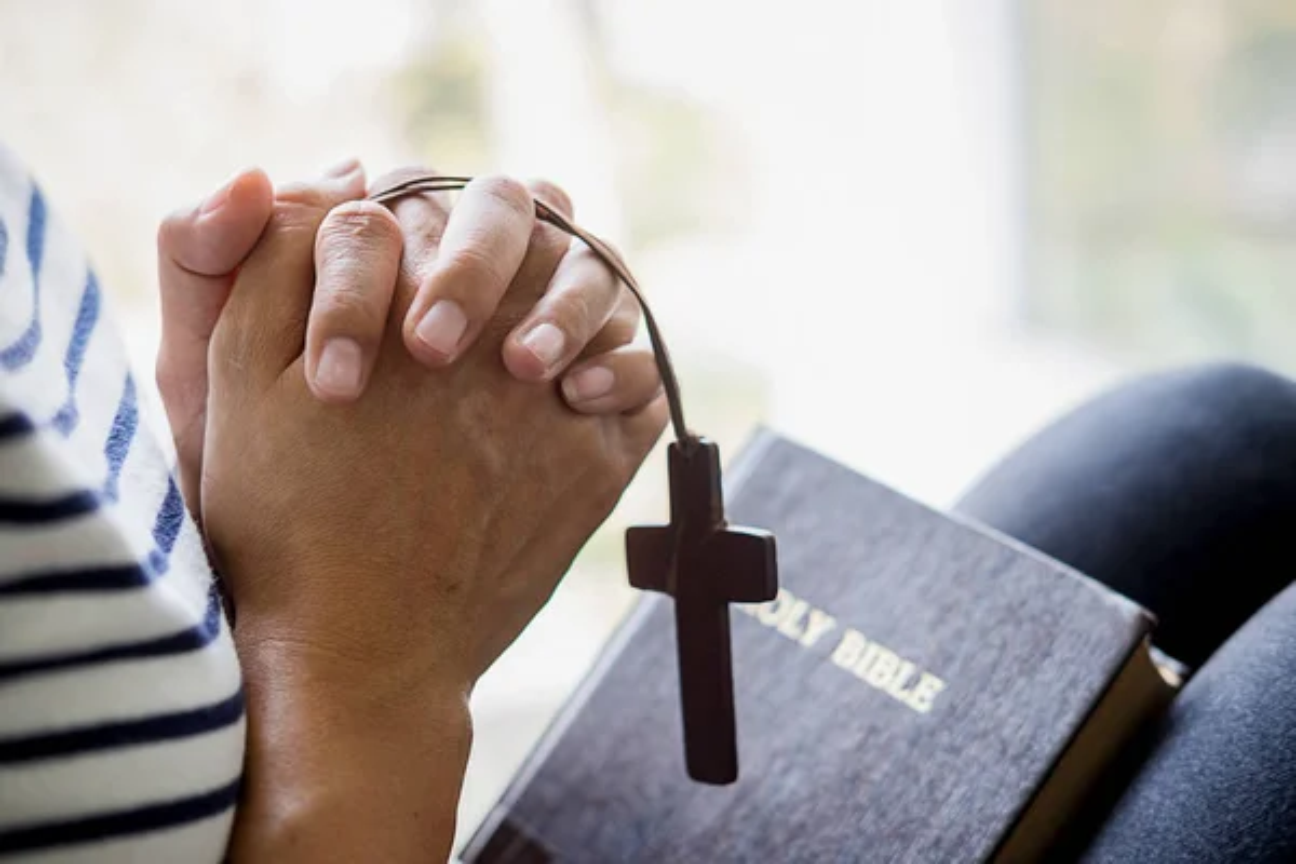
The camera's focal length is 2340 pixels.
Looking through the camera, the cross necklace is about 517 mm away.
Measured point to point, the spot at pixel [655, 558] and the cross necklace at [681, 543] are 9 mm apart.
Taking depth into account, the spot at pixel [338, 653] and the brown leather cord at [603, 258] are 113 mm apart.
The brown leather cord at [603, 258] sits 522 mm from the camera.
